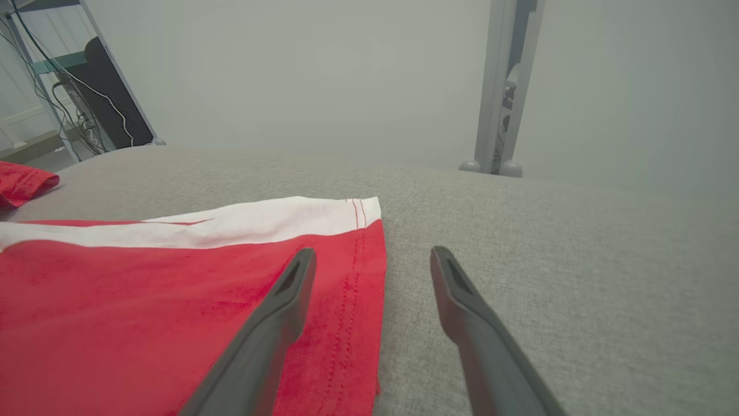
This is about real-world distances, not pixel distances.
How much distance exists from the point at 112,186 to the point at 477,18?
0.537m

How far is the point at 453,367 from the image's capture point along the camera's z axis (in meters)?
0.118

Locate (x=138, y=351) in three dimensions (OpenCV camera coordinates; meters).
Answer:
(-0.095, 0.050, 0.115)

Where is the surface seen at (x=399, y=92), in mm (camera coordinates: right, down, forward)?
(57, -258, 525)

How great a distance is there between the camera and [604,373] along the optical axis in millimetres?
110

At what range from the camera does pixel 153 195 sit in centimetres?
28.2

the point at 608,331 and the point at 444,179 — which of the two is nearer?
the point at 608,331

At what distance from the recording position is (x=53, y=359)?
109 millimetres

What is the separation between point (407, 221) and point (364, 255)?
0.187 feet

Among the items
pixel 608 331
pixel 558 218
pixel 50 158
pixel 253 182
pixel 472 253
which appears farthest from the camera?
pixel 50 158

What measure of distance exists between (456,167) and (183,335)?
54.9 cm

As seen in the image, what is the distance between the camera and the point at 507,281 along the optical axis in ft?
0.499

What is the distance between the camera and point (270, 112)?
0.673m

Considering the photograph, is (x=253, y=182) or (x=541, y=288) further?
(x=253, y=182)

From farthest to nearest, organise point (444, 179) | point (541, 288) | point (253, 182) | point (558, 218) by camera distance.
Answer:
point (253, 182), point (444, 179), point (558, 218), point (541, 288)

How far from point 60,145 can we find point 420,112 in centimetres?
276.9

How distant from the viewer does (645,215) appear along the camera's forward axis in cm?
19.2

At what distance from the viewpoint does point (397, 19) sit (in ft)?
1.495

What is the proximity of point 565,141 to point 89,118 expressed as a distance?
2.097 meters

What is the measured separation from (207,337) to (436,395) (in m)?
0.097

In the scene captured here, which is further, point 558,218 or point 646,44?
point 646,44

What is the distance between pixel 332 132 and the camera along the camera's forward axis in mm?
637

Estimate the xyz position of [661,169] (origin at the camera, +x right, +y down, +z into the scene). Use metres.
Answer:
(0.463, -0.097, 0.427)
